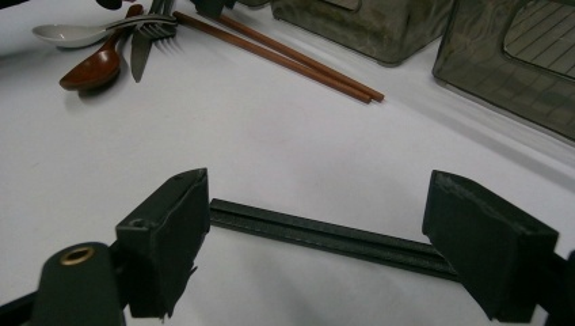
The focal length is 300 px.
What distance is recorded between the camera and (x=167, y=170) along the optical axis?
0.178 m

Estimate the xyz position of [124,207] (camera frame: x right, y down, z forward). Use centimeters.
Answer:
(-9.1, 2.4, 16.5)

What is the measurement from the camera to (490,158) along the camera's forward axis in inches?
6.08

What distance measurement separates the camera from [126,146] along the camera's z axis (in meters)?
0.198

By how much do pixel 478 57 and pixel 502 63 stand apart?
0.013 meters

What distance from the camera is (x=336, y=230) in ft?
0.450

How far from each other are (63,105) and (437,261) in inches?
11.32

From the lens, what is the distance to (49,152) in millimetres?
204

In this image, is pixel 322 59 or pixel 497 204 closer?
pixel 497 204

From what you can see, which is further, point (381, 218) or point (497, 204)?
point (381, 218)

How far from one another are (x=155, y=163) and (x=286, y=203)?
0.090 metres

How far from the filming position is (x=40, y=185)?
0.184 metres

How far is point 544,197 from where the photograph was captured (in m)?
0.137

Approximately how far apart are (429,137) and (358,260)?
8.6 centimetres

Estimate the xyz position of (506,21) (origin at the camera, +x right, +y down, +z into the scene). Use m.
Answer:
(0.110, -0.072, 0.147)

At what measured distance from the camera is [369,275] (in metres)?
0.125

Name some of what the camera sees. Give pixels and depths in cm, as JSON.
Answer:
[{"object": "fork", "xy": [159, 26], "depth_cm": 30.0}, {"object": "stick", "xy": [326, 239], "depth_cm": 13.5}, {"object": "white spoon", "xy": [67, 33], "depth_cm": 30.1}, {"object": "knife", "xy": [139, 57], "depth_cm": 27.3}]

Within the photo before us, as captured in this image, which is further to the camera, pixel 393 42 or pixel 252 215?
pixel 393 42
